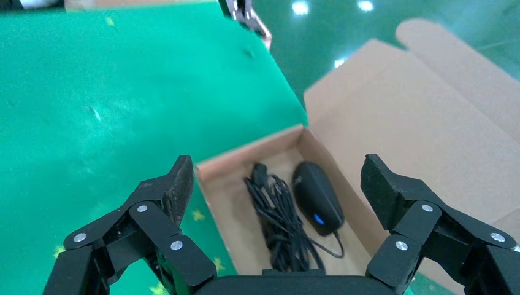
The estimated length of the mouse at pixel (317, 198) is 4.0 in.
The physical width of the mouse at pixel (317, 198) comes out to 2.0 in.
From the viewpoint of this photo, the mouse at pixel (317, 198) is 13.9 in away.
